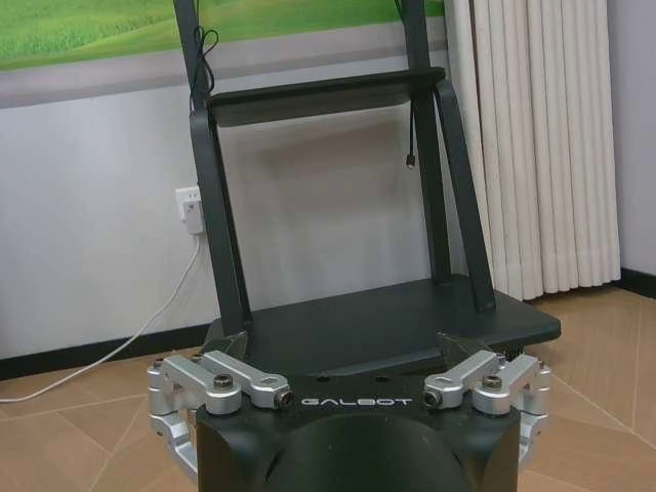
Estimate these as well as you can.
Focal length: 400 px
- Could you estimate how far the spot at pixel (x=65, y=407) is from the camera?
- 87.4 centimetres.
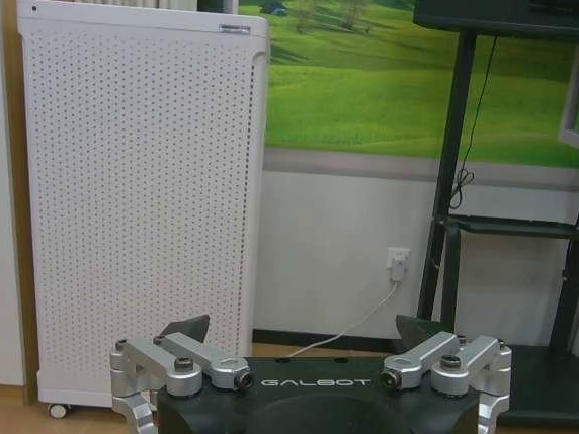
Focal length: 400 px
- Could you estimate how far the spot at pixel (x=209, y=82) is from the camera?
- 90.6 centimetres.
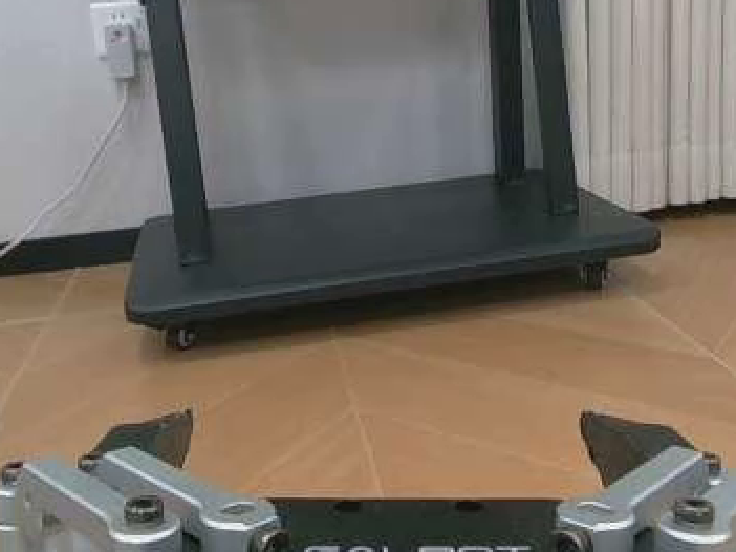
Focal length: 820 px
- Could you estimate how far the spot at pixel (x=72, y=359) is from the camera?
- 104.7 centimetres.
